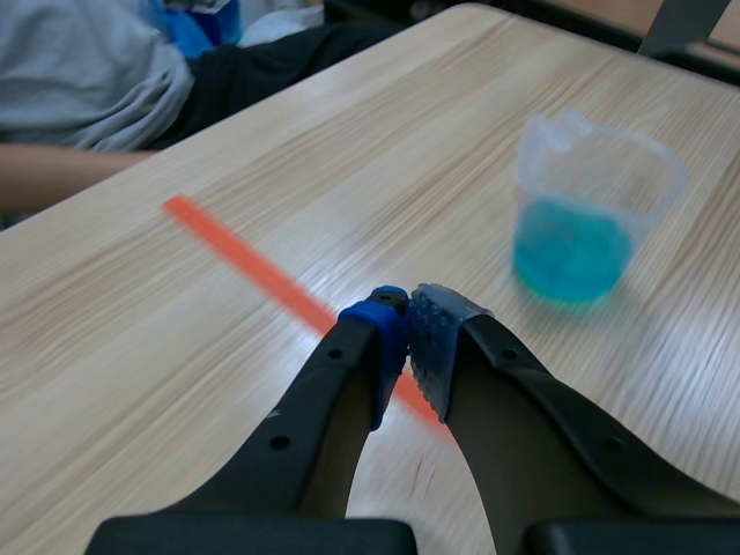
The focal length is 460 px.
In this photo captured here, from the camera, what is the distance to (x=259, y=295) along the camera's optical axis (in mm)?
314

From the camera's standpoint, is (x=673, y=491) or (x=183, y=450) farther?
(x=183, y=450)

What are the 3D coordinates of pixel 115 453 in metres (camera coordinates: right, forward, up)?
(-0.141, 0.245, -0.091)

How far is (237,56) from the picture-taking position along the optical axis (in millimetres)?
771

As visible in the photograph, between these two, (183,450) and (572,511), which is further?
(183,450)

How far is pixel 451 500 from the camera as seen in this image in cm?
23.4

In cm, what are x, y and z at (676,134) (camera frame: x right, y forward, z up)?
(30.4, 45.1, 15.3)

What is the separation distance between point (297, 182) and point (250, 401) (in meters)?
0.20

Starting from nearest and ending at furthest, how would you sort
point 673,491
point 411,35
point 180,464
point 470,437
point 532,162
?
1. point 673,491
2. point 470,437
3. point 180,464
4. point 532,162
5. point 411,35

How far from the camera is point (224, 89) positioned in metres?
0.75

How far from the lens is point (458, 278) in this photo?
32.8 centimetres

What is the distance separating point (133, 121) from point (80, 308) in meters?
0.43

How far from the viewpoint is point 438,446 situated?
0.25m

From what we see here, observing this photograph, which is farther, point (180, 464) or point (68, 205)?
point (68, 205)

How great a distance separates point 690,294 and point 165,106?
0.68 meters

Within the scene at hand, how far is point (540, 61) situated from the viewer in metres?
0.54

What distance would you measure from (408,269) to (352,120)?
20.0 centimetres

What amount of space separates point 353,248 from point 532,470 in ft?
0.92

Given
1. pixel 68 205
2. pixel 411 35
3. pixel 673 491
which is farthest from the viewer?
pixel 411 35

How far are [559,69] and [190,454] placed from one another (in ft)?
1.80

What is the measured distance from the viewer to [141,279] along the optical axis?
320 millimetres

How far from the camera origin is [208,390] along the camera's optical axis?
26.9 cm

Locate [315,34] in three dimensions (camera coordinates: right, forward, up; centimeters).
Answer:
(-10.1, 77.3, 43.3)
